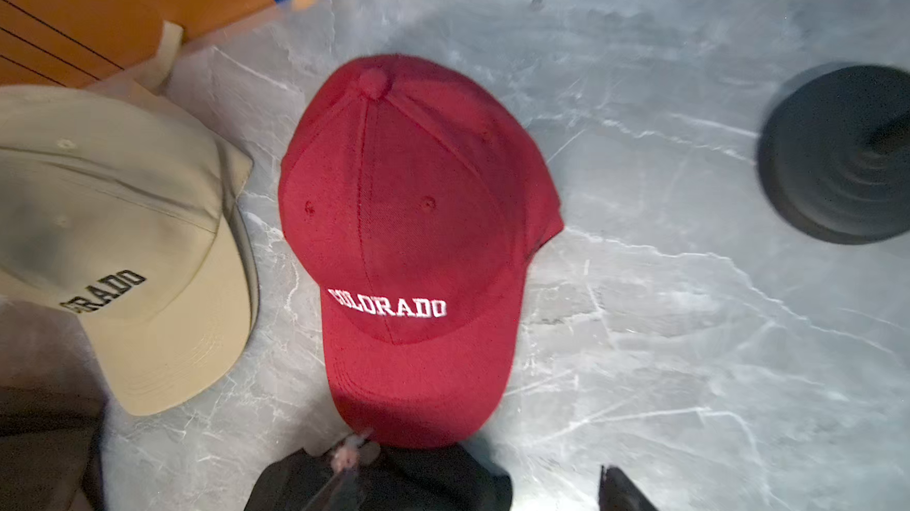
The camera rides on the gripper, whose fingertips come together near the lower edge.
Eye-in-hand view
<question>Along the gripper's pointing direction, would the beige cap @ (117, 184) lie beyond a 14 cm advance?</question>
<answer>Yes</answer>
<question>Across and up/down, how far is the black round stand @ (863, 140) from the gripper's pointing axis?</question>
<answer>To line the gripper up with the black round stand @ (863, 140) in its own frame, it should move 25.1 cm to the right and 6.8 cm up.</answer>
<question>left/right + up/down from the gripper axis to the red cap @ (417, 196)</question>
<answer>The sideways and vertical offset from the gripper's axis to the red cap @ (417, 196) is 3.4 cm to the left and 4.5 cm up.</answer>
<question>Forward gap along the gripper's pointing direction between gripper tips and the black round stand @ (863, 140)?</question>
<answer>18.4 cm along the approach axis.</answer>
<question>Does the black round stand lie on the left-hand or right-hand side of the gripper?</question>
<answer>Right, as far as I can tell.</answer>
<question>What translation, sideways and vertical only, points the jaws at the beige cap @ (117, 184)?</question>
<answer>Roughly 27.4 cm to the left and 3.7 cm up.</answer>
